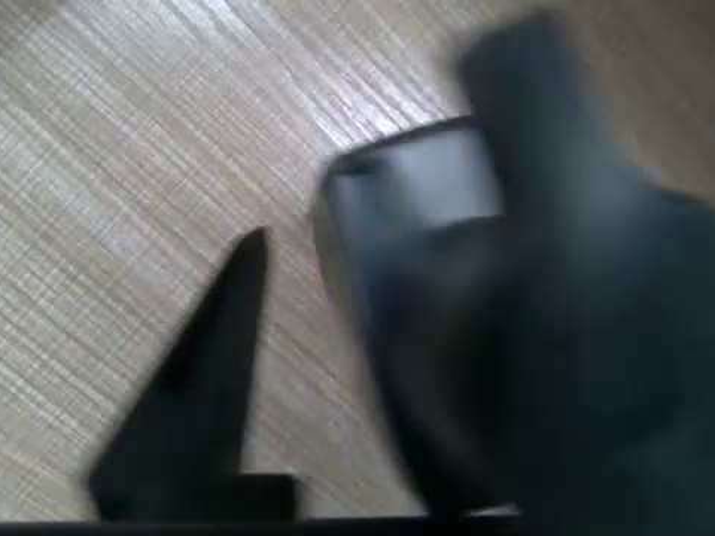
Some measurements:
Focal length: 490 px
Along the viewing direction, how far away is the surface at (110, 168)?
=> About 165 mm from the camera.
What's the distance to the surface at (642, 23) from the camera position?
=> I'd estimate 199 mm.
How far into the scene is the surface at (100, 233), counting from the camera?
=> 166 mm.
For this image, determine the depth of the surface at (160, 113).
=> Looks like 166 mm.
